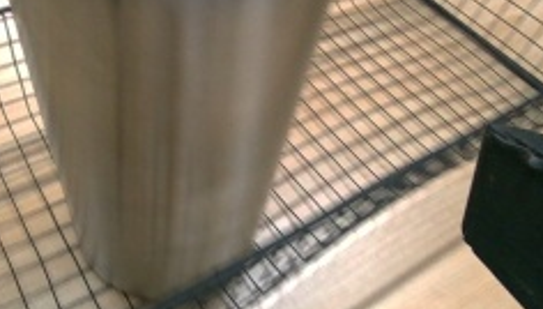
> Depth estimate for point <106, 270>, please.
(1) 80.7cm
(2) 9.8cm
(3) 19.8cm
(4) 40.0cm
3
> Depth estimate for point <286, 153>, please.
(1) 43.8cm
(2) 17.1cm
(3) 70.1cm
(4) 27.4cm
4
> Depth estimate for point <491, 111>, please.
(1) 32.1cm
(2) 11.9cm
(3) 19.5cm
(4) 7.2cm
1
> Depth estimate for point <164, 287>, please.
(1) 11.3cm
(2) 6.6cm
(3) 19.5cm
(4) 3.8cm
3
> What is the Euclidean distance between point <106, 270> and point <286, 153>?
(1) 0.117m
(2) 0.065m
1
